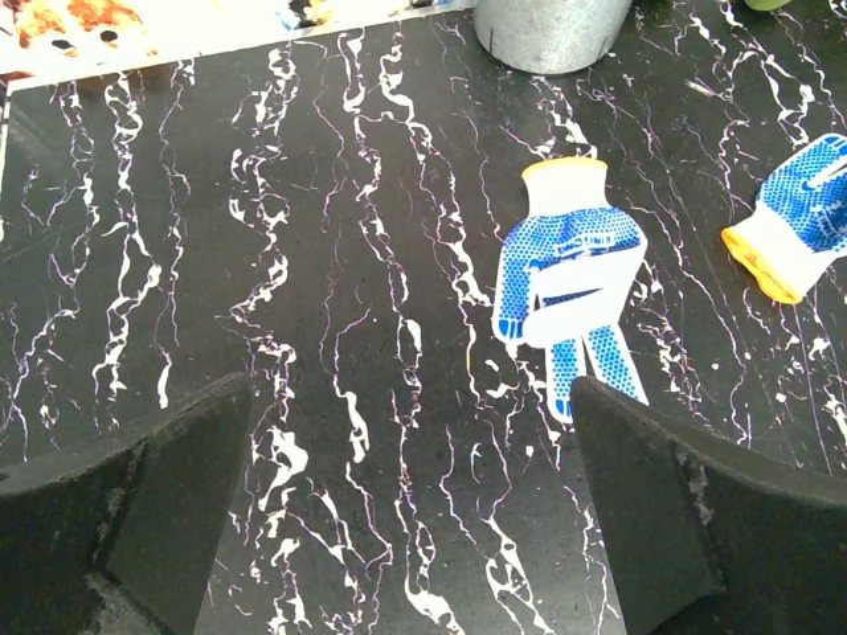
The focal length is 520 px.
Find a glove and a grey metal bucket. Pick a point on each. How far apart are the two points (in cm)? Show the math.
Glove: pixel (572, 258), depth: about 40.6 cm
Grey metal bucket: pixel (536, 36), depth: about 45.5 cm
Offset in the image plane: about 20.4 cm
Depth offset = 45.5 - 40.6 = 4.9 cm
Total distance = sqrt(offset in the image plane^2 + depth offset^2) = sqrt(20.4^2 + 4.9^2) = 21.0 cm
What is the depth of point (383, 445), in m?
0.376
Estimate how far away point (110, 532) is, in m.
0.082
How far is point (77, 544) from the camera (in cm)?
7.4
